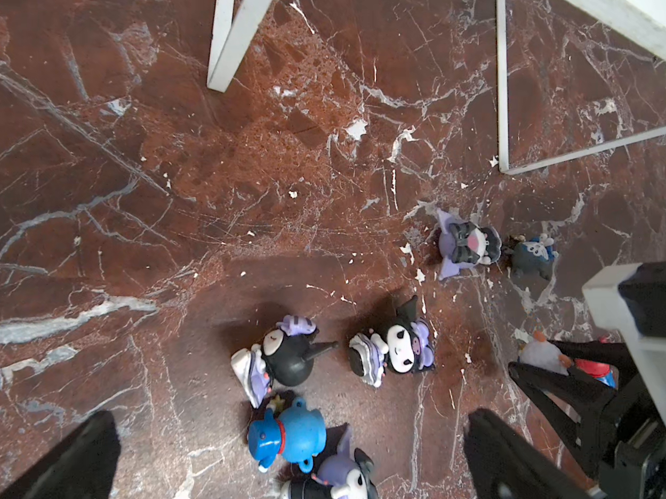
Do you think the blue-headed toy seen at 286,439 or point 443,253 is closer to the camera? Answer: blue-headed toy seen at 286,439
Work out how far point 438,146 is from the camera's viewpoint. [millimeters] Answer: 332
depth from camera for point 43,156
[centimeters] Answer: 18.1
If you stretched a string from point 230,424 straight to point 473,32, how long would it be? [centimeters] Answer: 39.4
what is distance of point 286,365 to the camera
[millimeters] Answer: 210
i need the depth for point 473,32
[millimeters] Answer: 366
